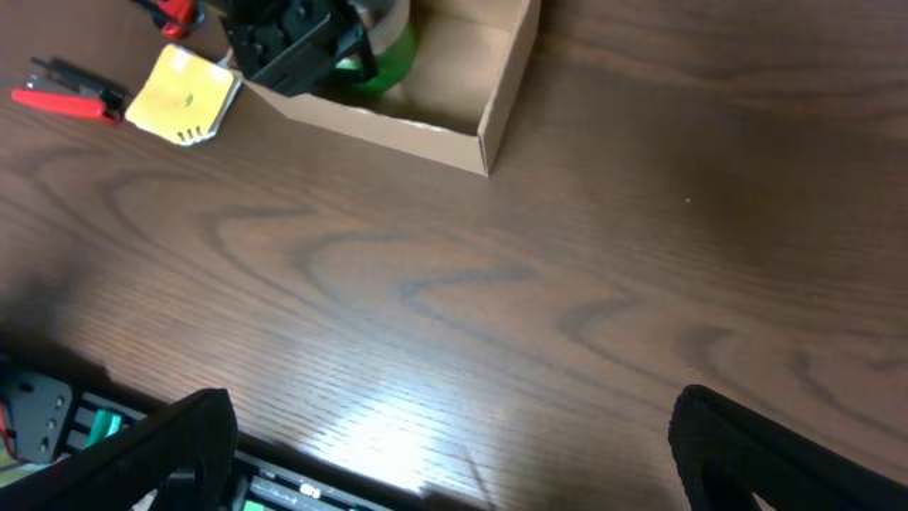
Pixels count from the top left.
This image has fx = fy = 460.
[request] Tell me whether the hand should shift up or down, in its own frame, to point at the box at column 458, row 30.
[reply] up
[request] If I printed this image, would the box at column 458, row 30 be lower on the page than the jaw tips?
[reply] No.
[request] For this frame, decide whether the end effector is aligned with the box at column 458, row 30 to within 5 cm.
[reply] No.
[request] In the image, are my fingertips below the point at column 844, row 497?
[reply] No.
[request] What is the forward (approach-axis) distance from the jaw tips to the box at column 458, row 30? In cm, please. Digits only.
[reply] 37.8
